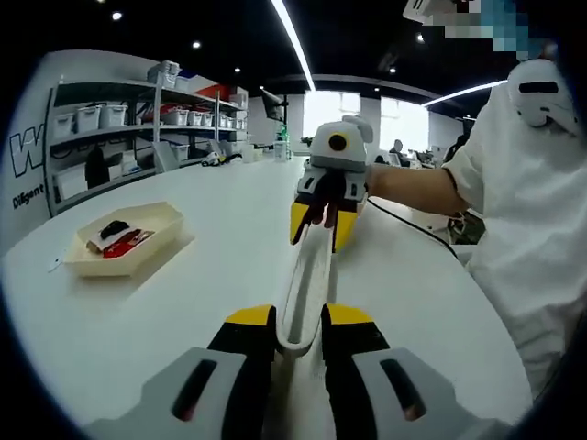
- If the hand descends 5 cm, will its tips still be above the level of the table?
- no
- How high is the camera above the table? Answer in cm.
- 11.8 cm
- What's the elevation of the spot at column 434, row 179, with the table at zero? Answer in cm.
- 8.2 cm
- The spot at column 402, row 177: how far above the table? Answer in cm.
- 7.5 cm
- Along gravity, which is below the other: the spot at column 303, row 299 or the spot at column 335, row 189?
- the spot at column 303, row 299
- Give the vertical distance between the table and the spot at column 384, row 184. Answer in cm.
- 5.8 cm
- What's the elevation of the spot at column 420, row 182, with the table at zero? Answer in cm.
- 7.3 cm
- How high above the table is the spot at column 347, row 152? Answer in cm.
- 11.0 cm
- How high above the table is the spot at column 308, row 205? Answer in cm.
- 5.0 cm
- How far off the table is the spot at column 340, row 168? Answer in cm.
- 8.6 cm
